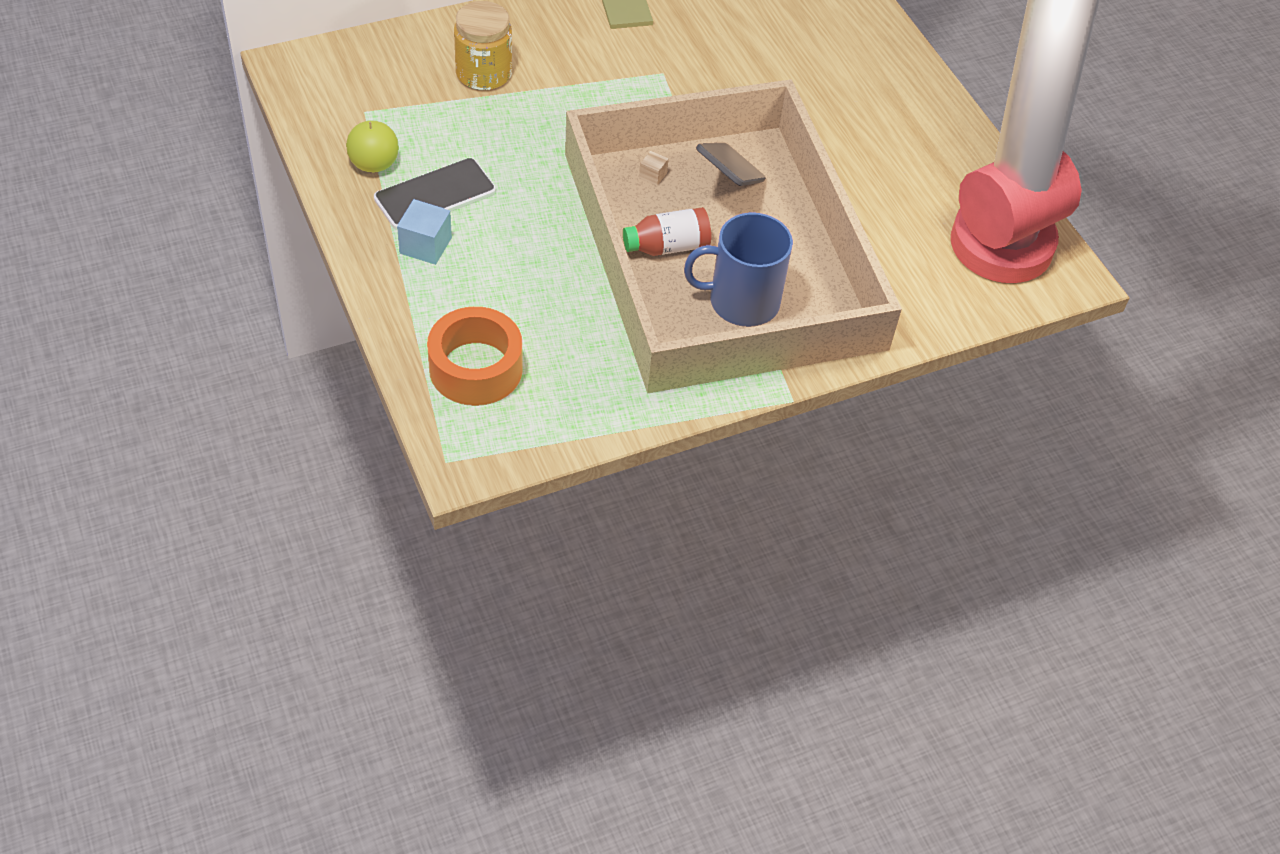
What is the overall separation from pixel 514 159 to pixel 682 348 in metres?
0.423

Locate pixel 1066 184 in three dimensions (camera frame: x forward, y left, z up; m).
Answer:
(1.892, -0.510, 0.290)

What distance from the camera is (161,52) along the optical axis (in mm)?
3072

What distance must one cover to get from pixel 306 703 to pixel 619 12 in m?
1.077

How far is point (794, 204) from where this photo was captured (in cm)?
201.4

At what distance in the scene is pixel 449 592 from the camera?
2.398m

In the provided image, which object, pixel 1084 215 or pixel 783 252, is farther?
pixel 1084 215

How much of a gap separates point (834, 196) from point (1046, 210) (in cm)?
25.3

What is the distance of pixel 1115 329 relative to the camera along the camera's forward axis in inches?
110.21

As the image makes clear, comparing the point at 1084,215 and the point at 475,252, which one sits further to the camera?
the point at 1084,215

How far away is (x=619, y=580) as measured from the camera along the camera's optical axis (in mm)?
2430

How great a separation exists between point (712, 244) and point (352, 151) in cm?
46.2

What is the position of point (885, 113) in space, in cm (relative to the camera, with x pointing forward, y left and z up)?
(213.1, -33.1, 42.2)

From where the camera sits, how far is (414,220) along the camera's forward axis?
1.895 meters

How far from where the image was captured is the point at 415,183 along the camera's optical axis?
198.7cm

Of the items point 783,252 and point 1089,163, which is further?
point 1089,163

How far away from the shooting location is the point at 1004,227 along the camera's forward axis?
1887mm
